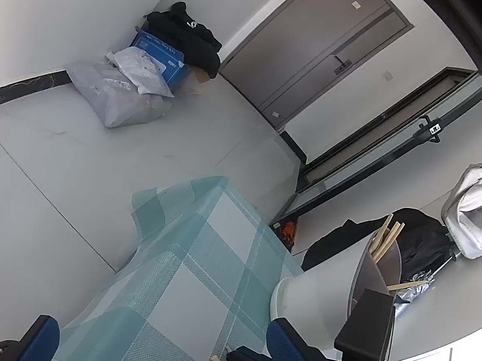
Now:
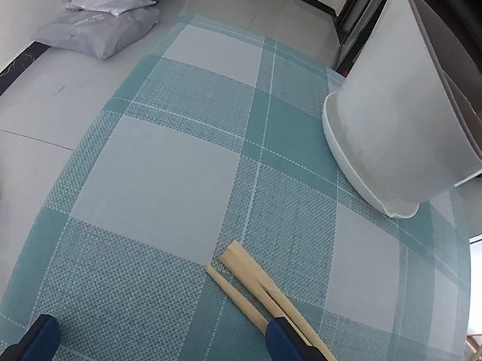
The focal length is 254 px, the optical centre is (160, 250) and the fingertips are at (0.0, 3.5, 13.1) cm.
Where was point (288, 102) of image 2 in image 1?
[258, 278]
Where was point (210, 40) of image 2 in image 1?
[233, 213]
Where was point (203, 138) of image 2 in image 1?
[214, 295]
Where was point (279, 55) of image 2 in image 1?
[263, 238]
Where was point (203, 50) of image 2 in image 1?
[227, 223]
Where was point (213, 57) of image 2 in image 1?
[231, 232]
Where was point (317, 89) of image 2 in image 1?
[275, 269]
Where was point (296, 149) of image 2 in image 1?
[254, 311]
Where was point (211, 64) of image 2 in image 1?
[228, 238]
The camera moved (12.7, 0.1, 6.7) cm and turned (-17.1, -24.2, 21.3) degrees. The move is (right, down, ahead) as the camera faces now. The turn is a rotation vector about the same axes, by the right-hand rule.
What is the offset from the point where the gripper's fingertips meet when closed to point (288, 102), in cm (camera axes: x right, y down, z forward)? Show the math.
In image 1: (258, 278)
Lens distortion: too large to triangulate
Depth ~ 15.0 cm
Right of the camera ~ 9.7 cm
Down from the camera ~ -11.3 cm
Offset = (right, down, depth) - fingertips = (9.7, -11.3, 15.0) - (0.0, 3.5, 13.1) = (9.7, -14.8, 1.9) cm
Between the fingers? no
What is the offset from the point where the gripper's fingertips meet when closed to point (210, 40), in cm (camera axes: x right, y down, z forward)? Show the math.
In image 1: (233, 213)
Lens distortion: too large to triangulate
Depth ~ 16.3 cm
Right of the camera ~ 4.4 cm
Down from the camera ~ -18.7 cm
Offset = (right, down, depth) - fingertips = (4.4, -18.7, 16.3) - (0.0, 3.5, 13.1) = (4.4, -22.2, 3.2) cm
Between the fingers? no
